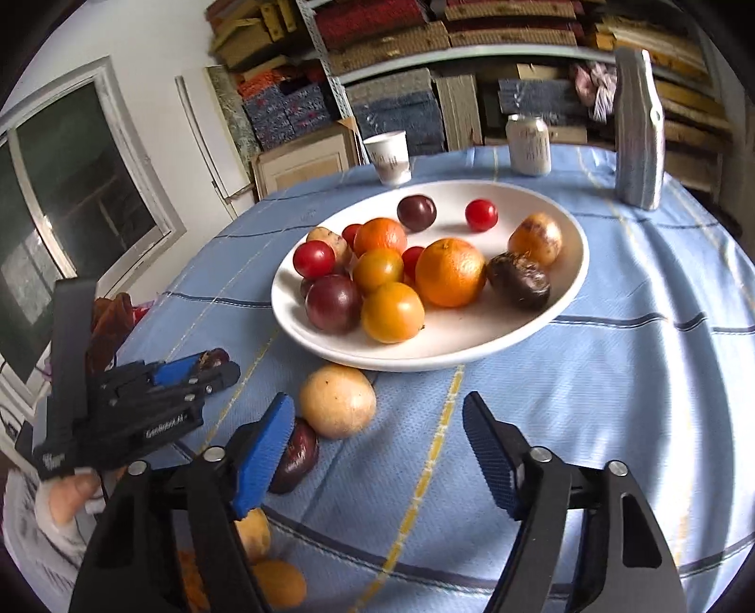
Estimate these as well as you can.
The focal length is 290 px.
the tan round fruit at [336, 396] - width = 1.6 in
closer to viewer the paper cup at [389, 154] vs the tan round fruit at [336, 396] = the tan round fruit
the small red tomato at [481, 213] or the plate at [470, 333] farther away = the small red tomato
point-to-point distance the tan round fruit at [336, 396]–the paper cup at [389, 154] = 15.9 in
